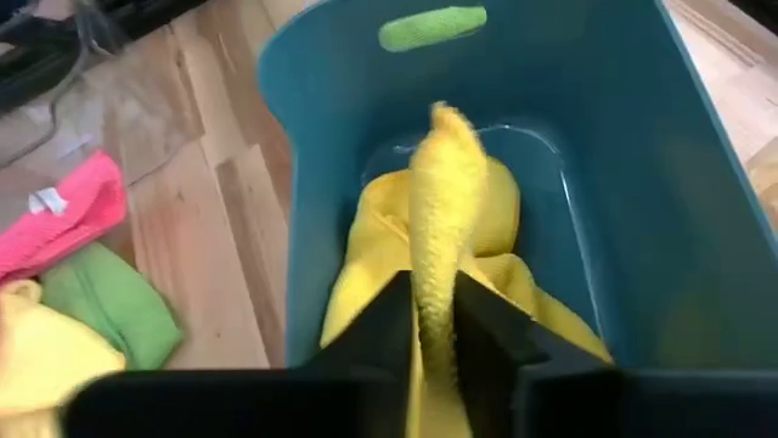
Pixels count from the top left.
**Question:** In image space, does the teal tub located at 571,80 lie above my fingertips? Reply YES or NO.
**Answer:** YES.

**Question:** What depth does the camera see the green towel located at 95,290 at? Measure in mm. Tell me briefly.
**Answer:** That's 298 millimetres.

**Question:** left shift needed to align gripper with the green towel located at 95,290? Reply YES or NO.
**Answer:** YES

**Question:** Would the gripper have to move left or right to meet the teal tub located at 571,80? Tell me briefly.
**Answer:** Right!

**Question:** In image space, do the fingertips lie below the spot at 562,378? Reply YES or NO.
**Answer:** NO.

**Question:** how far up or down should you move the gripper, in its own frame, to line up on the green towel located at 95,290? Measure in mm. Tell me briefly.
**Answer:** Offset is 99 millimetres down.

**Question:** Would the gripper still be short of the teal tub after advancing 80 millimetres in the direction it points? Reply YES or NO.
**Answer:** YES

